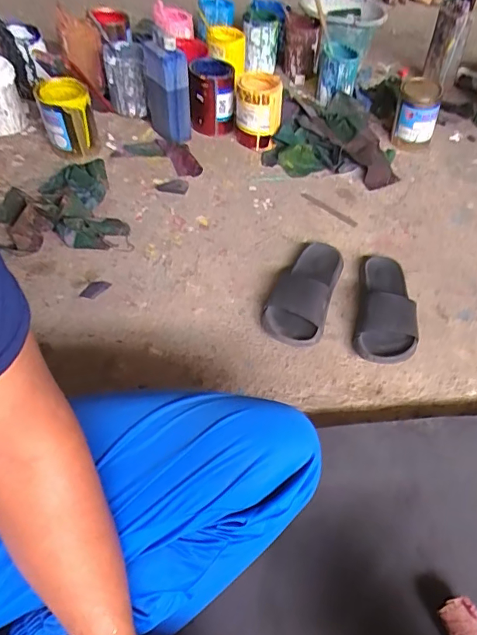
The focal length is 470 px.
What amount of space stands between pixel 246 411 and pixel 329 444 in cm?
19.7

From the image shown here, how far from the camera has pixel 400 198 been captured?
1.14 metres

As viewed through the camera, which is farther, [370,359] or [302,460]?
[370,359]

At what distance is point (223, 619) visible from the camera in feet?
1.68

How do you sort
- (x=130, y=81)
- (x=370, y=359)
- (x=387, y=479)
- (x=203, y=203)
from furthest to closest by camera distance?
(x=130, y=81) → (x=203, y=203) → (x=370, y=359) → (x=387, y=479)

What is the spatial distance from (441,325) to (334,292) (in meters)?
0.22

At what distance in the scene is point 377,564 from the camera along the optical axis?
0.56m

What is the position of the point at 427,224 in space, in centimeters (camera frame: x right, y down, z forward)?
(43.3, -20.6, 106.6)

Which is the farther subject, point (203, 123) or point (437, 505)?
point (203, 123)

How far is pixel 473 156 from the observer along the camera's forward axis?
1.24m

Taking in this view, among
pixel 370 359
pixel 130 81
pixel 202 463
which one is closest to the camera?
pixel 202 463

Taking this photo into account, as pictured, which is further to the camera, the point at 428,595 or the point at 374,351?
the point at 374,351

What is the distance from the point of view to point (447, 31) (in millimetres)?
1312

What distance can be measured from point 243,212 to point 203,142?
10.07 inches

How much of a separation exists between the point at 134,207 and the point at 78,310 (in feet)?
0.94

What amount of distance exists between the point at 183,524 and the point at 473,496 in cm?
41.0

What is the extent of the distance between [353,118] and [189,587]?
112.9 cm

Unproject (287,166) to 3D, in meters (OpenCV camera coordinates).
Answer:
(0.126, -0.348, 1.181)

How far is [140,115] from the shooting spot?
3.994ft

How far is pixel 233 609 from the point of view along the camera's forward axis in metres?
0.52

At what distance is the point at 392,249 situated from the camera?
1.00 m

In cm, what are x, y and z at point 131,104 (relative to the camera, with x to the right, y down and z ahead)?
(-23.4, -47.5, 120.6)

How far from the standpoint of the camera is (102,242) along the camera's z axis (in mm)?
968
